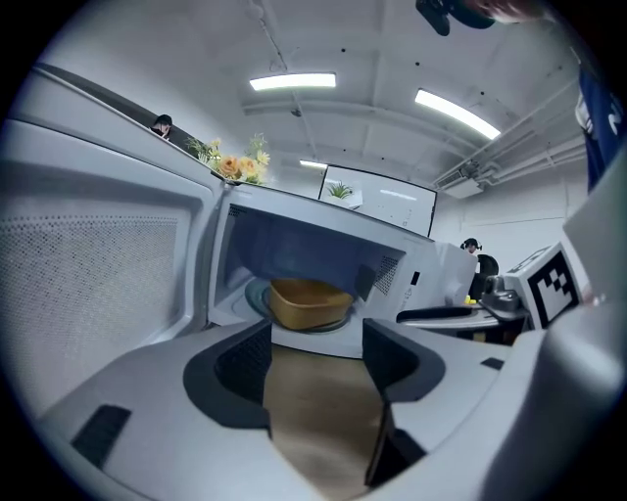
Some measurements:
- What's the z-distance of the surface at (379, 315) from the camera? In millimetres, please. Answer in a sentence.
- The surface at (379, 315) appears at a camera distance of 236 mm.
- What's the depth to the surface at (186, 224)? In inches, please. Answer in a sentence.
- In camera coordinates, the surface at (186, 224) has a depth of 5.4 in.
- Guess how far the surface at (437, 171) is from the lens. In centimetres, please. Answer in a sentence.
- From where the picture was taken, the surface at (437, 171) is about 302.2 cm away.
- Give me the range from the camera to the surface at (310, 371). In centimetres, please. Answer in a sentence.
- Seen from the camera, the surface at (310, 371) lies at a depth of 20.2 cm.
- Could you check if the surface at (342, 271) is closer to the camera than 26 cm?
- Nope
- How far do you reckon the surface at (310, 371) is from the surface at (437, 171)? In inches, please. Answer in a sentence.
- The distance of the surface at (310, 371) from the surface at (437, 171) is about 192.7 in.
